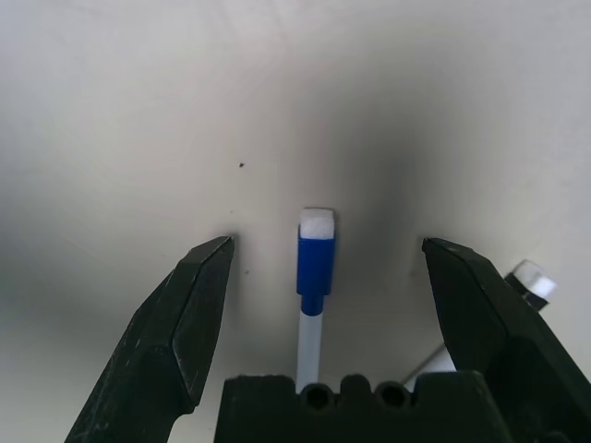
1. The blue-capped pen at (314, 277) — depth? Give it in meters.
0.127 m
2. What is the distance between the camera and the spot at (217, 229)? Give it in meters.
0.126 m
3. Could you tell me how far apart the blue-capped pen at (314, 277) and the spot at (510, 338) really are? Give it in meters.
0.064 m
